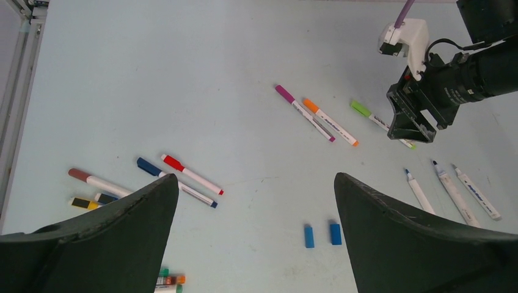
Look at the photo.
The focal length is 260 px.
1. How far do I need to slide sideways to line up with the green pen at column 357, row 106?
0.18 m to the right
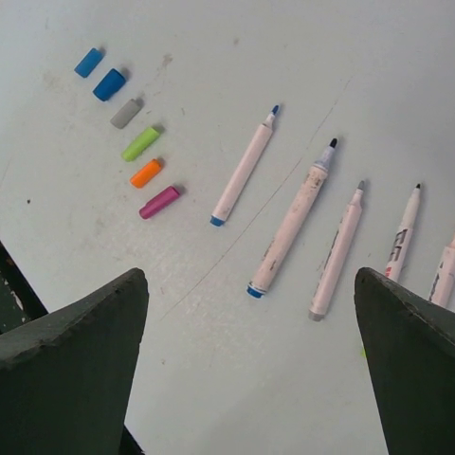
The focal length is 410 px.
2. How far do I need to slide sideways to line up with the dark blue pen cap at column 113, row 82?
0.13 m to the left
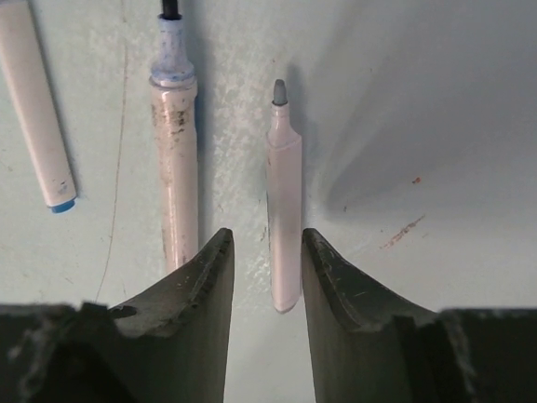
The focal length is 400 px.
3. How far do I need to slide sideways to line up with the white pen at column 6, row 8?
0.08 m to the left
